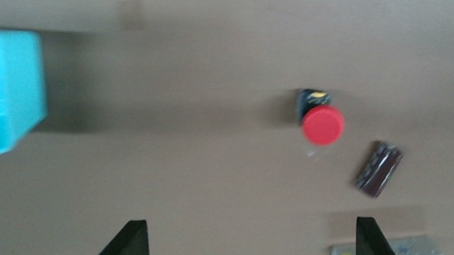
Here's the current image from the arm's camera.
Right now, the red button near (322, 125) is 17.2cm from the gripper tips.
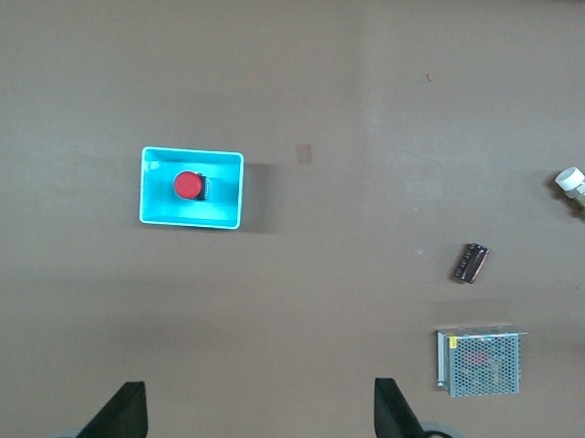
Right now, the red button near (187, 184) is 42.0cm from the gripper tips.
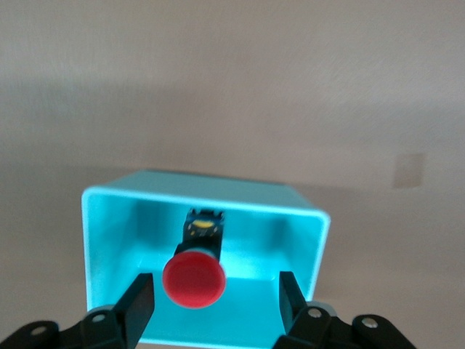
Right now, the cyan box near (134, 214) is 10.5cm from the gripper tips.
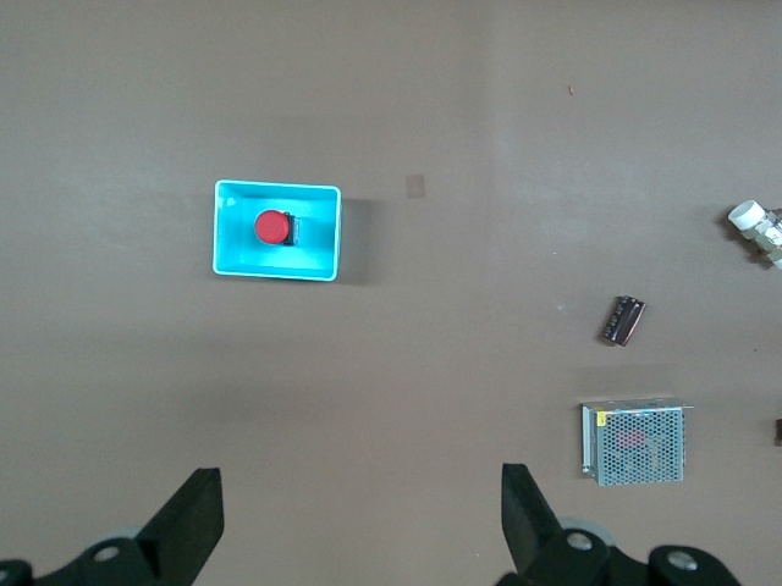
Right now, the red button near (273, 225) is 41.7cm from the gripper tips.
